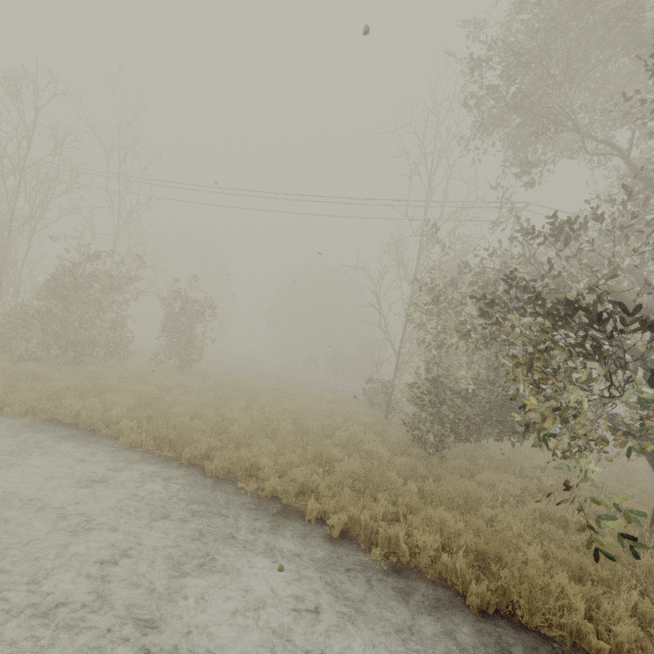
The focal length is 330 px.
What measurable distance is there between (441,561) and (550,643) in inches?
58.5

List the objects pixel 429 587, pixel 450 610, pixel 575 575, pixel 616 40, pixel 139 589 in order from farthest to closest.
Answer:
pixel 616 40 → pixel 575 575 → pixel 429 587 → pixel 450 610 → pixel 139 589

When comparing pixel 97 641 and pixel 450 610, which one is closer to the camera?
pixel 97 641

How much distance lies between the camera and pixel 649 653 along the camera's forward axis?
158 inches

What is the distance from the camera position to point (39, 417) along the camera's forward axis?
8594 millimetres

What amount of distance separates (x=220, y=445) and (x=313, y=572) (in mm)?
4511

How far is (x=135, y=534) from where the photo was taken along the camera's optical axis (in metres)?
5.07

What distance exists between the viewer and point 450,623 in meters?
4.30

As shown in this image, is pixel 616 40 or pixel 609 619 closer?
pixel 609 619

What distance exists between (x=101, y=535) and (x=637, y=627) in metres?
7.46

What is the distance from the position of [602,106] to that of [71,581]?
1538cm

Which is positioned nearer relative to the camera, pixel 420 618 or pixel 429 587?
pixel 420 618

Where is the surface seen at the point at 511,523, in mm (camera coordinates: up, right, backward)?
(-3887, 3644, -6461)

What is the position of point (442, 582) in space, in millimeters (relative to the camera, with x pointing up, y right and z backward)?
(-3917, 1775, -5004)

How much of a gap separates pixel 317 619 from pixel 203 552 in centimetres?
195

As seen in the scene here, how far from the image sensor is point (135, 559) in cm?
459

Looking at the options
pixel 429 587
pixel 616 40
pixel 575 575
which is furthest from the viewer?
pixel 616 40

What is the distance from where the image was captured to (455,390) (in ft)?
36.8

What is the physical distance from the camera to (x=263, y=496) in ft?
21.9

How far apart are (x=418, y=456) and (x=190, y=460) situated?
22.2 ft

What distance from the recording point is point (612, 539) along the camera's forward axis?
671cm
